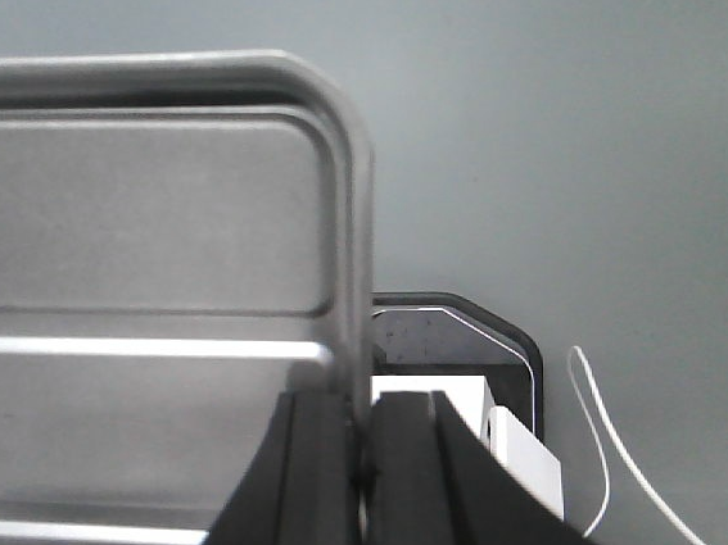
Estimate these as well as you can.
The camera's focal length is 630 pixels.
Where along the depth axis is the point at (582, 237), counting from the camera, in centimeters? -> 100.8 centimeters
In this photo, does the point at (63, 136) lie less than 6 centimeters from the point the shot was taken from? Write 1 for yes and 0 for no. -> 0
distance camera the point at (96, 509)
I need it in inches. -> 6.2 inches
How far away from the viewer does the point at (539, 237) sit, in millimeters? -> 1020 millimeters
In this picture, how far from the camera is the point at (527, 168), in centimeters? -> 101.6 centimeters
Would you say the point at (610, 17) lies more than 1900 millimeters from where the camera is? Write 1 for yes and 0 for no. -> 0
